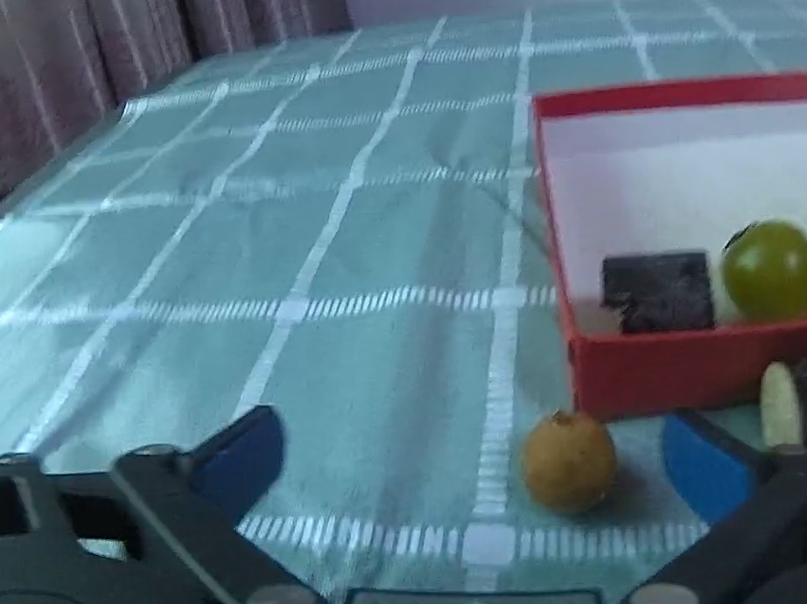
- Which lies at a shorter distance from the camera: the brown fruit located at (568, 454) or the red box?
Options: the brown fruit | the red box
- the brown fruit
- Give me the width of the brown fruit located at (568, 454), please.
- 2.3 centimetres
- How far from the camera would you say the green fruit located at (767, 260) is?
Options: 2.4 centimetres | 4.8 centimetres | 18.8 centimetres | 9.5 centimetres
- 18.8 centimetres
